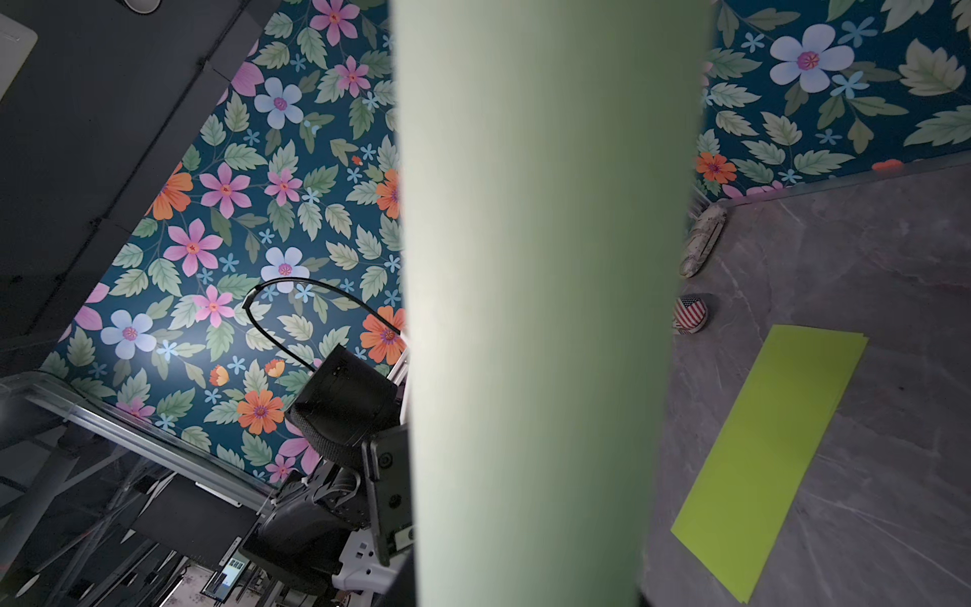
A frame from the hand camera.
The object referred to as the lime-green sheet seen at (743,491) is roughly 11.8 inches long.
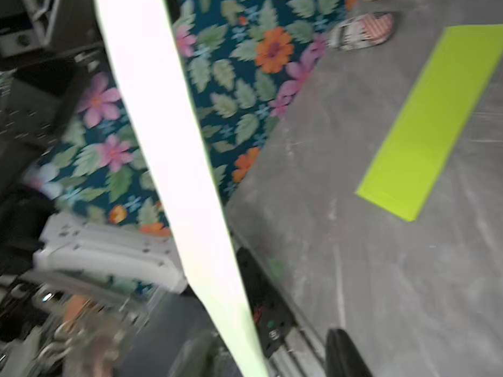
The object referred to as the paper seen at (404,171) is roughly 11.7 inches long.
